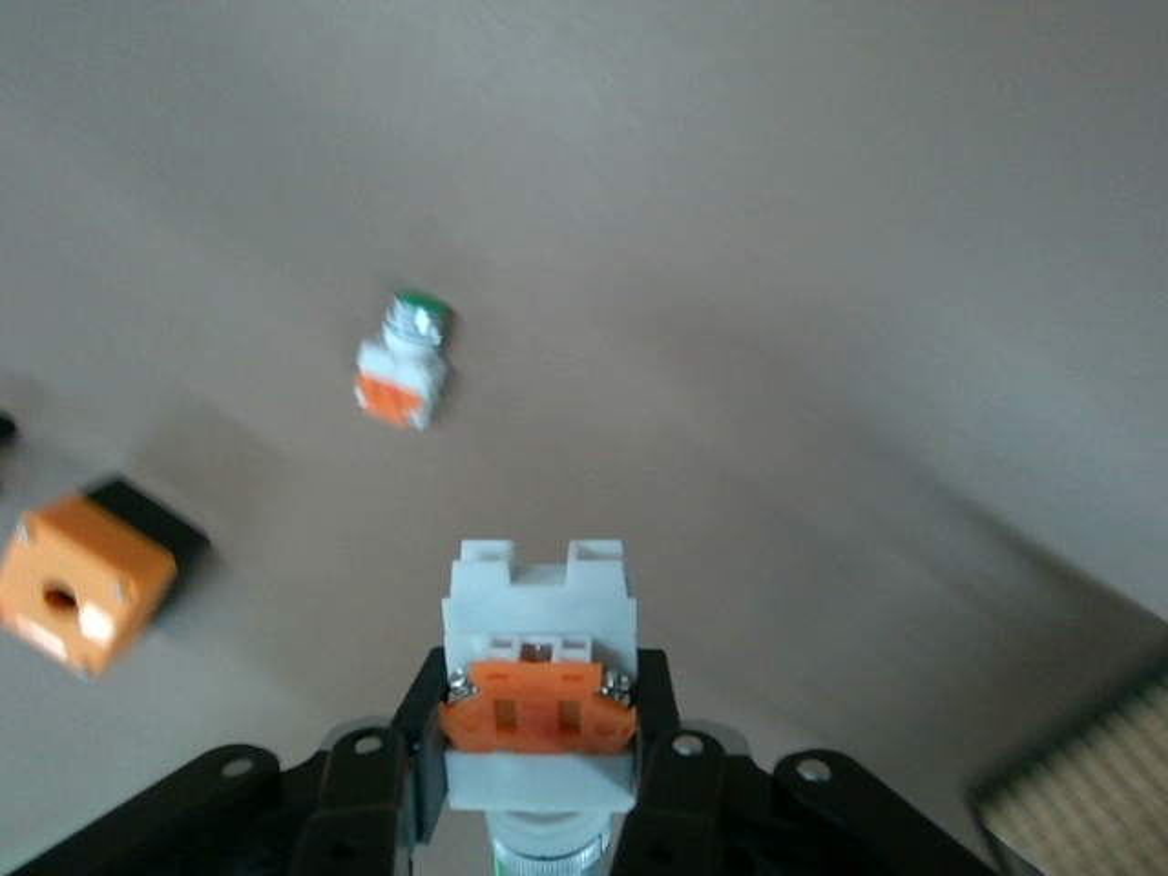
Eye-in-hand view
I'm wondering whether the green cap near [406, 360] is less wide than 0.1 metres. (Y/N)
Y
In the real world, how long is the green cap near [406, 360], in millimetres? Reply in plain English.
The real-world length of the green cap near [406, 360] comes to approximately 67 millimetres.
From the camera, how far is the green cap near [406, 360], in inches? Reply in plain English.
The estimated depth of the green cap near [406, 360] from the camera is 13.9 inches.
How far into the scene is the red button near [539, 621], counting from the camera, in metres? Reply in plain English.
The depth of the red button near [539, 621] is 0.133 metres.
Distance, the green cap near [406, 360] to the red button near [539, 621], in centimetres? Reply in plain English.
The segment joining the green cap near [406, 360] and the red button near [539, 621] has a length of 24.7 centimetres.
